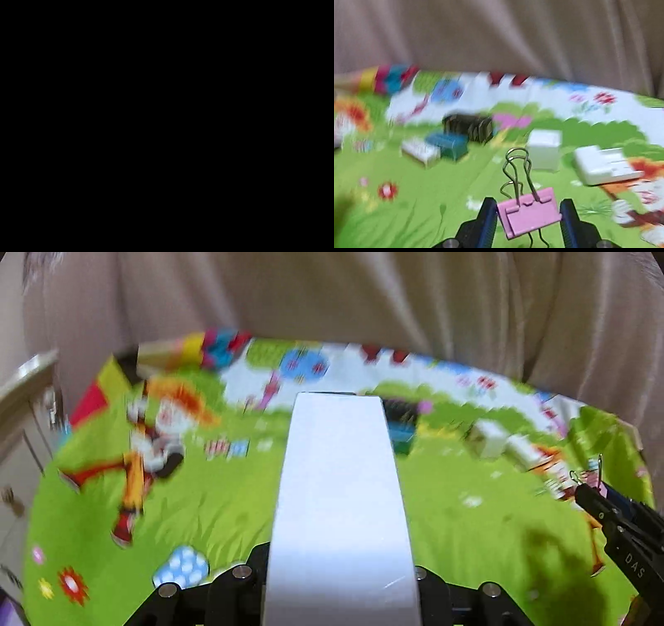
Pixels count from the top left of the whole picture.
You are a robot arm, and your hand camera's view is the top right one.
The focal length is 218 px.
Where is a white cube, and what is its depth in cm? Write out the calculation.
Location: (543, 149)
Edges: (542, 170), (544, 129)
Size in the image = sqrt((544 - 542)^2 + (170 - 129)^2) = 41 px
Physical size ≈ 5.5 cm
Depth = focal length * physical size / size in the image = 218 * 5.5 / 41 = 29.2 cm
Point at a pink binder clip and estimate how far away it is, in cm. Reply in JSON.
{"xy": [528, 214], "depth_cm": 11.0}
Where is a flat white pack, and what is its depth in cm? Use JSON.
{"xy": [607, 165], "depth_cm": 25.8}
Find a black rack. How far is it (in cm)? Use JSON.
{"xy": [468, 125], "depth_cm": 34.2}
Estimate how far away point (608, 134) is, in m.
0.37
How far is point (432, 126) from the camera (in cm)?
41.9
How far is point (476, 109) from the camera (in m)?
0.50
